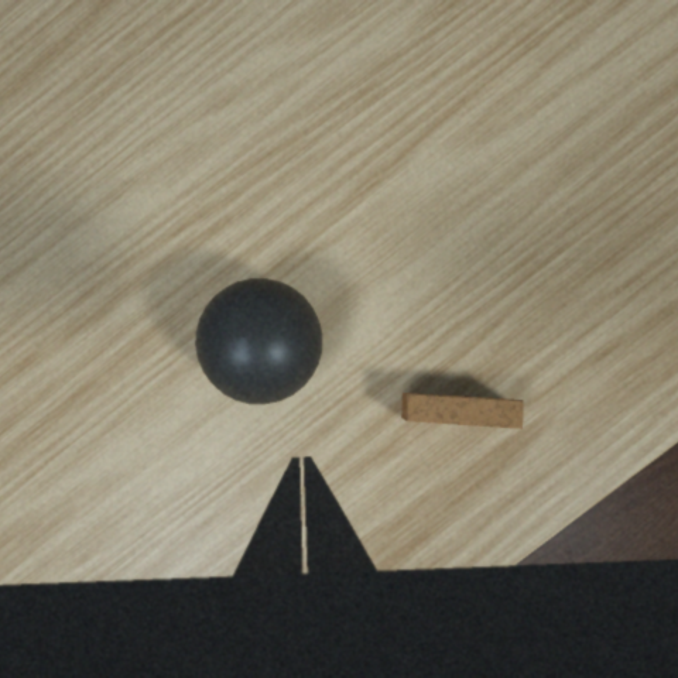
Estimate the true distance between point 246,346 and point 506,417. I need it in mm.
135

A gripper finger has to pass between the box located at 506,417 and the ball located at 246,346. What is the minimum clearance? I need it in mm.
48

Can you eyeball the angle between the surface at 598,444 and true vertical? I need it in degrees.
90

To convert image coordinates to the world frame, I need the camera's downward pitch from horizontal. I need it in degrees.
83

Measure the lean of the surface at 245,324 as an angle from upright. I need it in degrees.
82

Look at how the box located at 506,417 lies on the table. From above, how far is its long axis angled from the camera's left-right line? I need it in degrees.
3

